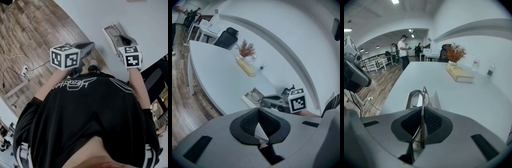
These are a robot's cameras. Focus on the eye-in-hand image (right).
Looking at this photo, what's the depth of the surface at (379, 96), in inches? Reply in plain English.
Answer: The surface at (379, 96) has a depth from the camera of 37.2 inches.
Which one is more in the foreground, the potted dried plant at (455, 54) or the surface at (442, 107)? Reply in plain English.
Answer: Weighing the potted dried plant at (455, 54) against the surface at (442, 107) for camera distance, the nearer is the surface at (442, 107).
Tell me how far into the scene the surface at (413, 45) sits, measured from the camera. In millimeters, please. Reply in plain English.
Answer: The estimated depth of the surface at (413, 45) from the camera is 4118 millimeters.
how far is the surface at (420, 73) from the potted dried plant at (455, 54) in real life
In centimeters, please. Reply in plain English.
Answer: The distance of the potted dried plant at (455, 54) from the surface at (420, 73) is about 37.2 centimeters.
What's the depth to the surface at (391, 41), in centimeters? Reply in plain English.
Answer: In this image, the depth of the surface at (391, 41) is roughly 301.2 centimeters.
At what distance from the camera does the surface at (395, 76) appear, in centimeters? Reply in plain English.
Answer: The z-distance from the camera to the surface at (395, 76) is 178.0 centimeters.
